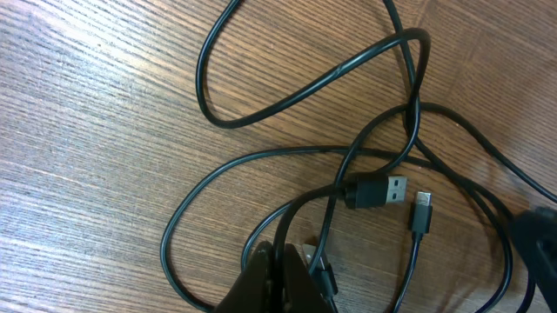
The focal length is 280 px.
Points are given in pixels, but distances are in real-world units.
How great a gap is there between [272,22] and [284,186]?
0.271ft

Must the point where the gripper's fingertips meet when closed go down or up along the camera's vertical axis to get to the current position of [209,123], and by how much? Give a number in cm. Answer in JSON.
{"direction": "up", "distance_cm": 5.1}

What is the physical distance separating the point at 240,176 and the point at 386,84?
9.2 centimetres

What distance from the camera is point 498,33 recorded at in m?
0.158

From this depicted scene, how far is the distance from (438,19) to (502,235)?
13.8cm

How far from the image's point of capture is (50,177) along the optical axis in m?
0.131

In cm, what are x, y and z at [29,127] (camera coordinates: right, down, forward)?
(-11.3, -1.4, 12.6)

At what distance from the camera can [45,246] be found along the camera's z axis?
13.4cm

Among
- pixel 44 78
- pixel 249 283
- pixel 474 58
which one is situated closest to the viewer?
pixel 249 283

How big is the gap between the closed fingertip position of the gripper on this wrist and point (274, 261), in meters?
0.012

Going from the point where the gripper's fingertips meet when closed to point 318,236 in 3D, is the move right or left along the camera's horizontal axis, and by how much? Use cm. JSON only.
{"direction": "right", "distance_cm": 2.3}

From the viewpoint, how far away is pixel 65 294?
139 mm

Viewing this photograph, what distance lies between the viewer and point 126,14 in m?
0.127

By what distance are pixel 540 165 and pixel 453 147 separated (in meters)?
0.065

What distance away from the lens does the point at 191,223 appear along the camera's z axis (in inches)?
5.70

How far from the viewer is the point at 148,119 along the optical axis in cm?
13.4

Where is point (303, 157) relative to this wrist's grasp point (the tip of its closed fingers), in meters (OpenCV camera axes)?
(0.014, -0.033, 0.054)

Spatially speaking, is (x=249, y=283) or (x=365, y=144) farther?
(x=365, y=144)

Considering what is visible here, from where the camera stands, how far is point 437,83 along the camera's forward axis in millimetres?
156

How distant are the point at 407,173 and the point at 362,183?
4.0 centimetres

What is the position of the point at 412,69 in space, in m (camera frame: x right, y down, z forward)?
(0.071, -0.047, 0.150)

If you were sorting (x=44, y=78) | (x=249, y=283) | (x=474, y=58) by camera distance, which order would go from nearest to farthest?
1. (x=249, y=283)
2. (x=44, y=78)
3. (x=474, y=58)

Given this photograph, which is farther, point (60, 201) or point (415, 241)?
point (415, 241)

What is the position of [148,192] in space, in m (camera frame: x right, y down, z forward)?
(-0.064, 0.017, 0.139)

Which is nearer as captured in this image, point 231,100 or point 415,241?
point 231,100

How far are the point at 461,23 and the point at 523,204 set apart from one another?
120 millimetres

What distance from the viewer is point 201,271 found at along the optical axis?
14.9 centimetres
